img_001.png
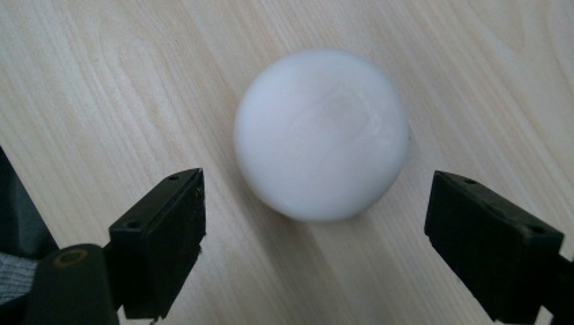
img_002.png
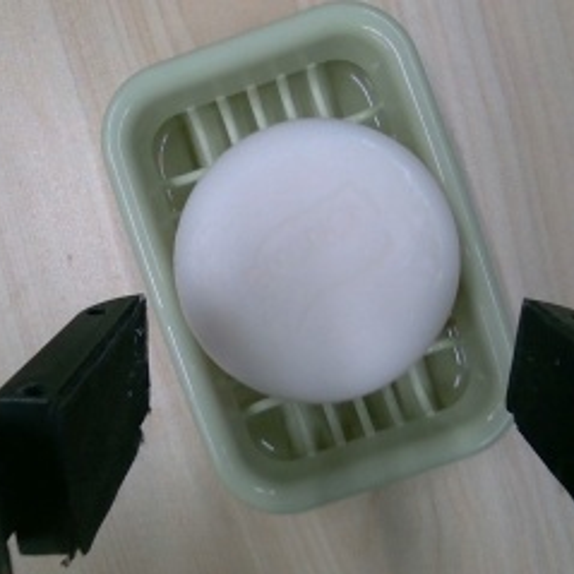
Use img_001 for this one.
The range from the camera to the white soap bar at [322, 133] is 104 mm.
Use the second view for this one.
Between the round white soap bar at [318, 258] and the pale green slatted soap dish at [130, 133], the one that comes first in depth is the round white soap bar.
